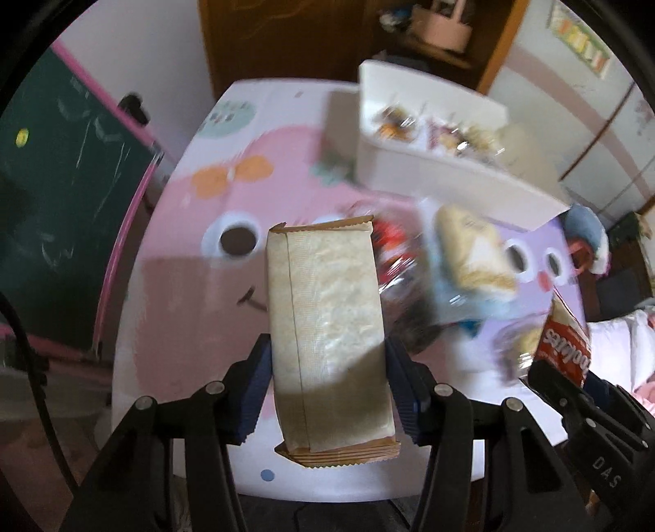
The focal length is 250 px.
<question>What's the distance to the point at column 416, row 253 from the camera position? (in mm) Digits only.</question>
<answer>234</answer>
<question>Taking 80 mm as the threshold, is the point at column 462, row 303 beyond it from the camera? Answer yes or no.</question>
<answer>yes</answer>
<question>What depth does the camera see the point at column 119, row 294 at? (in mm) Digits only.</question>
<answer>641</answer>
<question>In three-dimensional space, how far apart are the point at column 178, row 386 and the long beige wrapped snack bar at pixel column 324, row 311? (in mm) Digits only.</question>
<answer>178</answer>
